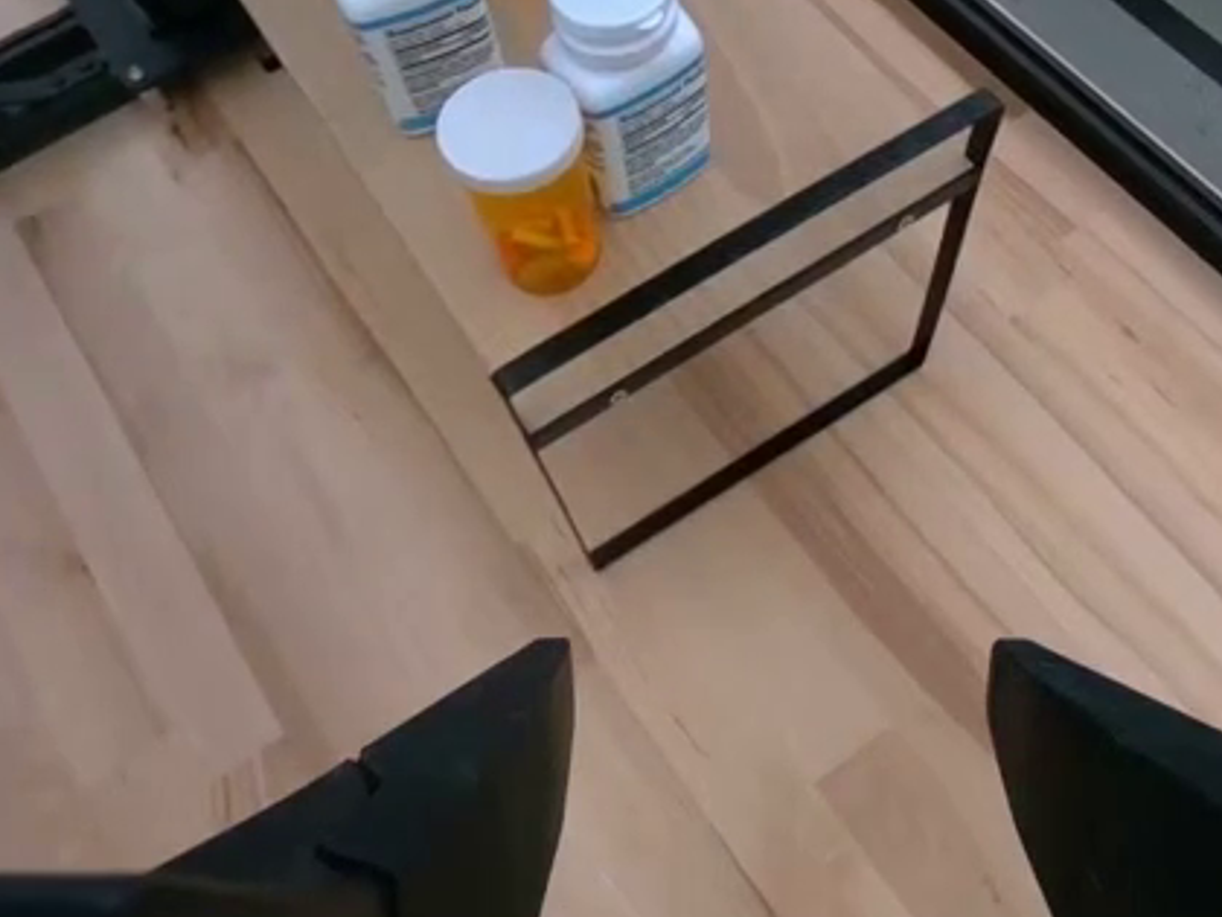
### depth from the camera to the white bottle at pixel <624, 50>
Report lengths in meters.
0.291 meters or so.

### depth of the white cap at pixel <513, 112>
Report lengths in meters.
0.295 meters or so.

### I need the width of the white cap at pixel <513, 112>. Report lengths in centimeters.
Around 4.5 centimeters, I'd say.

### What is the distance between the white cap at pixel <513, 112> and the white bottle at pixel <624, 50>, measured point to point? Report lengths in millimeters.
I get 39 millimeters.

